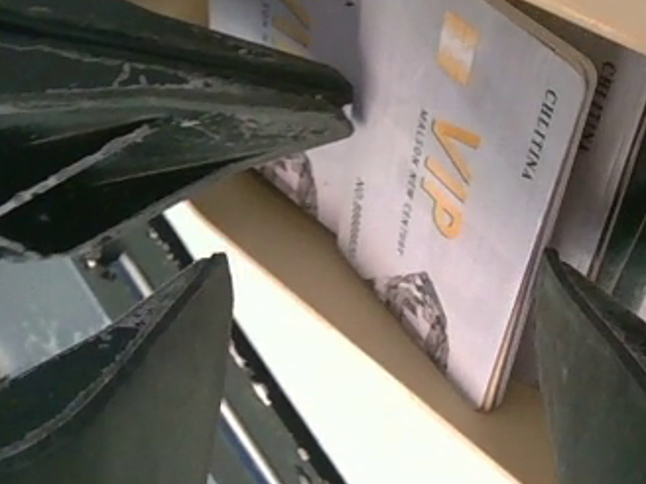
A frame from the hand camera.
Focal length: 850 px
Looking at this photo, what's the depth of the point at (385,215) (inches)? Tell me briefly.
The camera is separated from the point at (385,215) by 7.4 in.
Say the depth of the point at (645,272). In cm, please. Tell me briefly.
Along the camera's viewing axis, the point at (645,272) is 14.4 cm out.
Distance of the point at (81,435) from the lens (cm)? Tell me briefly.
Seen from the camera, the point at (81,435) lies at a depth of 7.9 cm.
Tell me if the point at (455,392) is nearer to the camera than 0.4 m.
Yep.
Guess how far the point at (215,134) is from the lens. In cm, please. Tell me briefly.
The distance between the lens and the point at (215,134) is 17.4 cm.
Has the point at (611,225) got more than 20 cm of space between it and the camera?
Nope.
